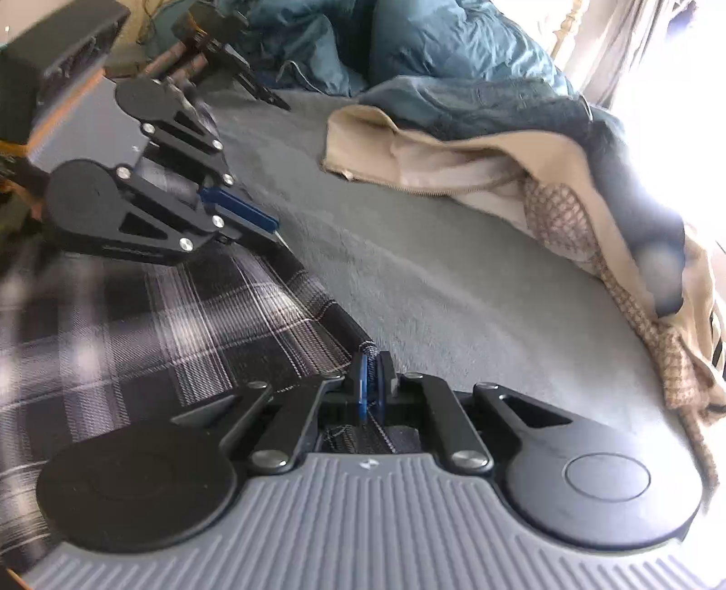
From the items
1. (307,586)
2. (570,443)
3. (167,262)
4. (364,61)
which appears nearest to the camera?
(307,586)

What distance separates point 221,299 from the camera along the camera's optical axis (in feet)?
0.605

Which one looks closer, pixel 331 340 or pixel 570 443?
pixel 570 443

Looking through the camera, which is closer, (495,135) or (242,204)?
(242,204)

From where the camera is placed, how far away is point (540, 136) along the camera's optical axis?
0.322 metres

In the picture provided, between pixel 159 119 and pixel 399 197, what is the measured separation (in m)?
0.258

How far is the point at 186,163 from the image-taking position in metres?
0.170

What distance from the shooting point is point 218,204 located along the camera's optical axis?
7.37 inches

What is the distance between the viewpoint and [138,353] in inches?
5.59

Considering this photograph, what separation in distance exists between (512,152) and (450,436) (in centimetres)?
34.3

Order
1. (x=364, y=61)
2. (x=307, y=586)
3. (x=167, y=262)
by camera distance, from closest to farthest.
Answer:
(x=307, y=586), (x=167, y=262), (x=364, y=61)

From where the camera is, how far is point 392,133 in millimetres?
385

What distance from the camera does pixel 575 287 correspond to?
347 mm

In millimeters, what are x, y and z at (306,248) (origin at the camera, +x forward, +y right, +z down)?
(247, -48, -40)

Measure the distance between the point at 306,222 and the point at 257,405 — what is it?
0.211 metres

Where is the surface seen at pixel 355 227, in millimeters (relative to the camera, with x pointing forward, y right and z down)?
(288, -13, -64)

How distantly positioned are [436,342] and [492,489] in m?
0.176

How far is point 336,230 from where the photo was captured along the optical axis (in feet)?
0.907

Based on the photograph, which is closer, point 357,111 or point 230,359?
point 230,359

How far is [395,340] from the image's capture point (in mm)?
213

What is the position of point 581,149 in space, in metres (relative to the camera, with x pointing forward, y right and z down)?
(0.309, 0.248, -0.178)

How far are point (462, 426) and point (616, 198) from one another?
1.193 feet

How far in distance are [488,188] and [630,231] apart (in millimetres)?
174
